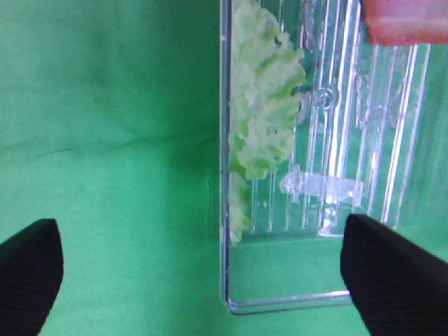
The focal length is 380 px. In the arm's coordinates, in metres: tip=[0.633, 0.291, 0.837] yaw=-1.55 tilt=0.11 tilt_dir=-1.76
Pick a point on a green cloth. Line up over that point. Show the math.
Green cloth: pixel (88, 76)
Where the gripper would land: (178, 130)
Offset right in the image ≈ -0.047 m
Offset up in the image ≈ 0.031 m
Image right, in the arm's axes = (cos(yaw), sin(yaw)) = (cos(-1.55), sin(-1.55)) = (0.021, -1.000)
Image up, in the arm's axes = (-sin(yaw), cos(yaw)) = (1.000, 0.021)
Move = offset right × image right + offset up × image up = -0.047 × (0.021, -1.000) + 0.031 × (1.000, 0.021) = (0.030, 0.048) m
Target = tip + move = (0.633, 0.291) + (0.030, 0.048) = (0.663, 0.339) m
Distance to move = √(0.030² + 0.048²) = 0.057 m
Lined up before moving (within 0.02 m)? 0.057 ≥ 0.02, so no
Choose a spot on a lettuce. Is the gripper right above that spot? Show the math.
Lettuce: pixel (268, 72)
Where the gripper would land: (178, 130)
Offset right in the image ≈ 0.050 m
Offset up in the image ≈ 0.034 m
Image right, in the arm's axes = (cos(yaw), sin(yaw)) = (cos(-1.55), sin(-1.55)) = (0.021, -1.000)
Image up, in the arm's axes = (-sin(yaw), cos(yaw)) = (1.000, 0.021)
Move = offset right × image right + offset up × image up = 0.050 × (0.021, -1.000) + 0.034 × (1.000, 0.021) = (0.035, -0.049) m
Target = tip + move = (0.633, 0.291) + (0.035, -0.049) = (0.668, 0.242) m
Distance to move = √(0.035² + (-0.049)²) = 0.060 m
Lined up (within 0.02 m)? 0.060 ≥ 0.02, so no
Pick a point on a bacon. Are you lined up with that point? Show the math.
Bacon: pixel (406, 8)
Where the gripper would land: (178, 130)
Offset right in the image ≈ 0.119 m
Offset up in the image ≈ 0.069 m
Image right, in the arm's axes = (cos(yaw), sin(yaw)) = (cos(-1.55), sin(-1.55)) = (0.021, -1.000)
Image up, in the arm's axes = (-sin(yaw), cos(yaw)) = (1.000, 0.021)
Move = offset right × image right + offset up × image up = 0.119 × (0.021, -1.000) + 0.069 × (1.000, 0.021) = (0.071, -0.118) m
Target = tip + move = (0.633, 0.291) + (0.071, -0.118) = (0.704, 0.173) m
Distance to move = √(0.071² + (-0.118)²) = 0.138 m
Lined up (within 0.02 m)? 0.138 ≥ 0.02, so no
